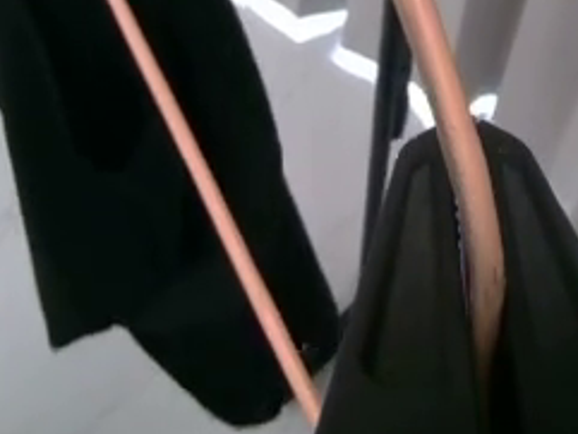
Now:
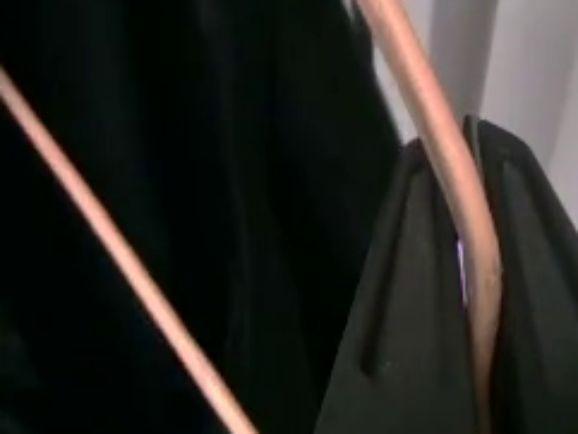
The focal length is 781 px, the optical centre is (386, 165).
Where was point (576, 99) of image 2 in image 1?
out of view
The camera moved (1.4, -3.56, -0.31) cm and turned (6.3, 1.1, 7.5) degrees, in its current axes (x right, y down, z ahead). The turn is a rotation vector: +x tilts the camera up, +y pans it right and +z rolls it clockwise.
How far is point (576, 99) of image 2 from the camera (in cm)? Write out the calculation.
Same point in image 1: out of view, so can't triangulate
Depth by eye ≈ 117.5 cm
